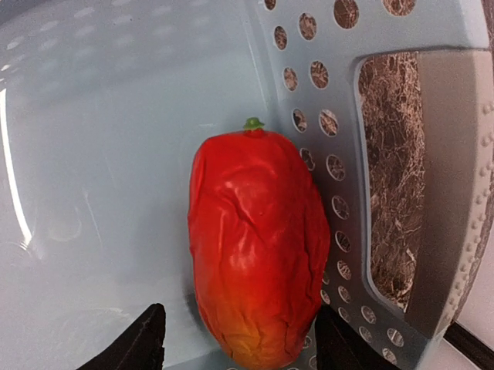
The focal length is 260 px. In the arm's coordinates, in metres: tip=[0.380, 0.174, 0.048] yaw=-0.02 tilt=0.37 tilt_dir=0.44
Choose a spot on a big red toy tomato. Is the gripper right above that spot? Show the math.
Big red toy tomato: at (259, 229)
Going straight down, the gripper lands at: (240, 319)
Gap right in the picture ≈ 0.002 m
Gap up in the picture ≈ 0.043 m
Picture right, in the arm's axes = (cos(yaw), sin(yaw)) = (cos(-0.02), sin(-0.02)) = (1.000, -0.020)
Picture up, in the arm's axes = (-sin(yaw), cos(yaw)) = (0.020, 1.000)
Move = gap right × picture right + gap up × picture up = 0.002 × (1.000, -0.020) + 0.043 × (0.020, 1.000) = (0.003, 0.043) m
Target = tip + move = (0.380, 0.174) + (0.003, 0.043) = (0.383, 0.217) m
Length of the move = √(0.003² + 0.043²) = 0.043 m
Lined up (within 0.02 m)? 0.043 ≥ 0.02, so no
